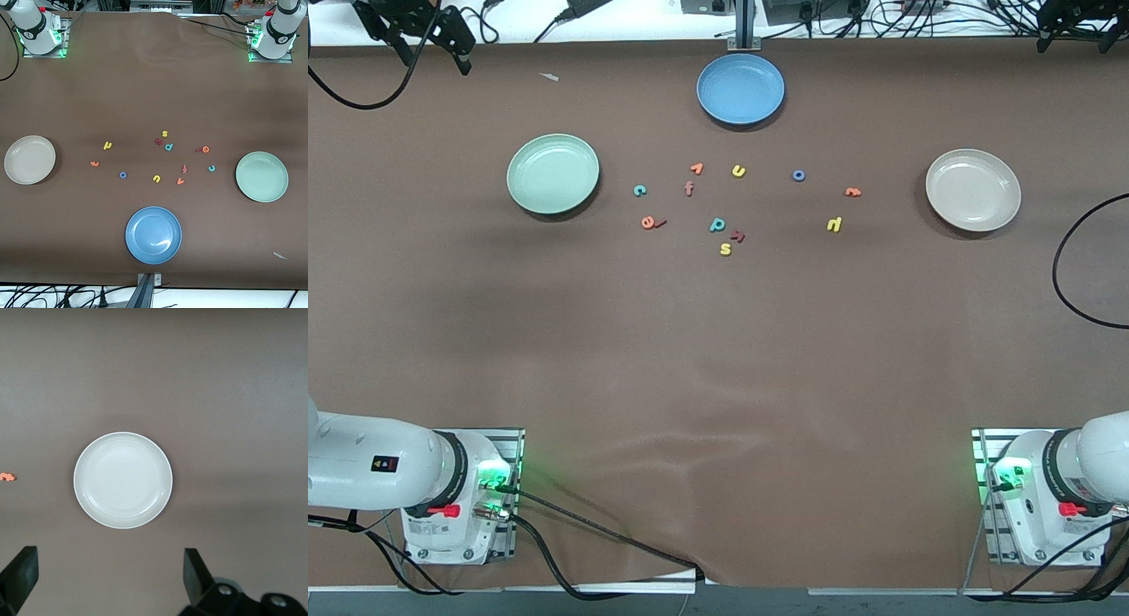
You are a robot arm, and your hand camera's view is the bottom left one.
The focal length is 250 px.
Is the beige plate near (122, 480) inside 19 cm of the manipulator's finger tips? (yes/no)
No
